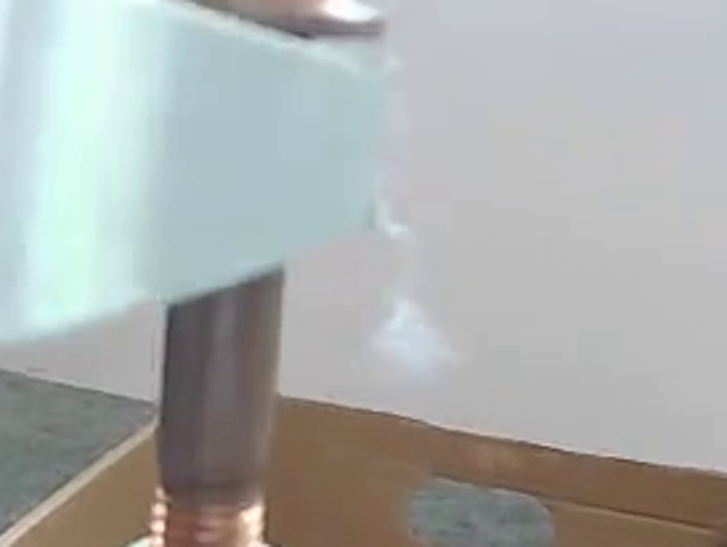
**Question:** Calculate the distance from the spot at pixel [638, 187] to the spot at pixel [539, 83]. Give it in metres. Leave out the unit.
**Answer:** 0.051

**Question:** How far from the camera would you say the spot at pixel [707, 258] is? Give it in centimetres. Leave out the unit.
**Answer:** 43.3

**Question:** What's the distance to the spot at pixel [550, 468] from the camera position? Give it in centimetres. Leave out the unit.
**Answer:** 37.0

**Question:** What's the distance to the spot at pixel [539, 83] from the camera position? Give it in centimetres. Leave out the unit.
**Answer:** 43.7

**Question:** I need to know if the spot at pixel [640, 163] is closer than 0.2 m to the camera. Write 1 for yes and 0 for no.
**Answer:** 0

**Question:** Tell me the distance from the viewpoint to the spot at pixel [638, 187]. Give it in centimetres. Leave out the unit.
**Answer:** 43.5

